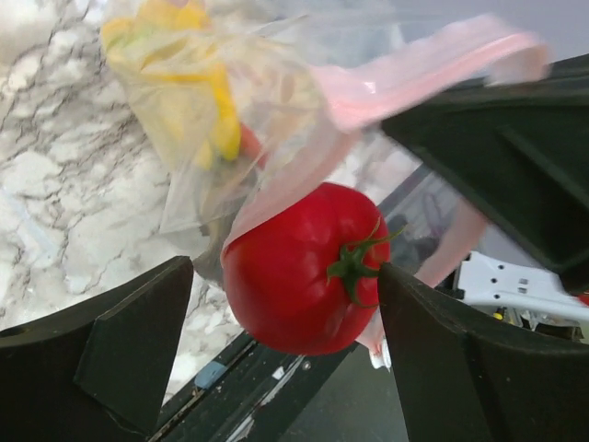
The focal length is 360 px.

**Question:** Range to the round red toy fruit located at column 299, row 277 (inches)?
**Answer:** ~5.7 inches

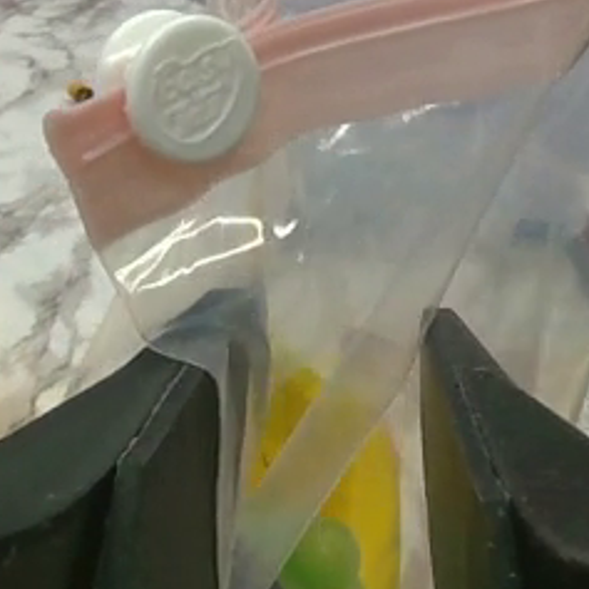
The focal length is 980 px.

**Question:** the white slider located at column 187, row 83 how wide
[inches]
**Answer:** ~0.7 inches

